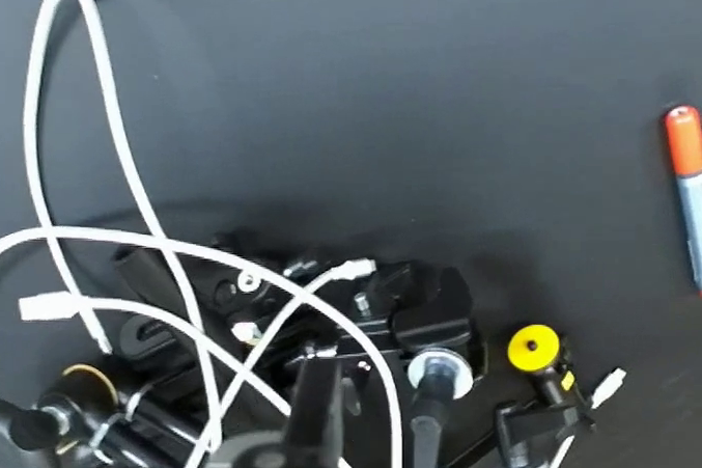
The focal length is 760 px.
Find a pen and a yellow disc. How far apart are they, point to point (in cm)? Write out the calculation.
Pen: pixel (681, 118), depth ~ 43.9 cm
Yellow disc: pixel (534, 343), depth ~ 49.4 cm
Difference in the image plane ~ 15.3 cm
Depth difference = 49.4 - 43.9 = 5.5 cm
Straight-line distance = sqrt(difference in the image plane**2 + depth difference**2) = sqrt(15.3**2 + 5.5**2) = 16.3 cm
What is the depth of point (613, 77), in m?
0.440
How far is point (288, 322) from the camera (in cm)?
46.9
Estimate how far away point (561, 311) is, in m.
0.525
